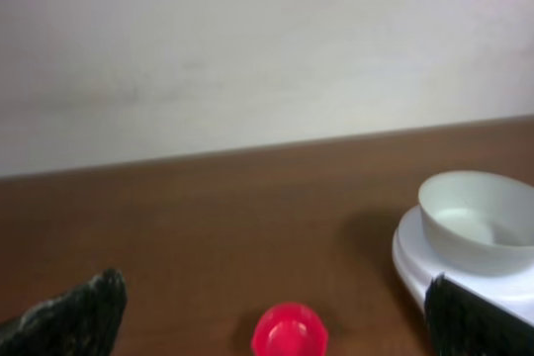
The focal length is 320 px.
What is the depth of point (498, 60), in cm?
62.8
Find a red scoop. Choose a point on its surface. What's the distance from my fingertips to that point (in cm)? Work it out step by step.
Where the fingertips would meet: at (278, 292), depth: about 9.5 cm
Red scoop: at (291, 331), depth: about 27.3 cm
Ahead = object depth - fingertip depth = 27.3 - 9.5 = 17.8 cm
Right of the fingertips: about 0.9 cm
Down from the fingertips: about 9.7 cm
Distance = sqrt(ahead^2 + right^2 + down^2) = sqrt(17.8^2 + 0.9^2 + 9.7^2) = 20.3 cm
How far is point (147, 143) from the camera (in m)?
0.618
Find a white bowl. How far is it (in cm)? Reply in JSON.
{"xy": [494, 222], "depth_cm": 33.5}
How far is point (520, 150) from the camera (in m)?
0.564
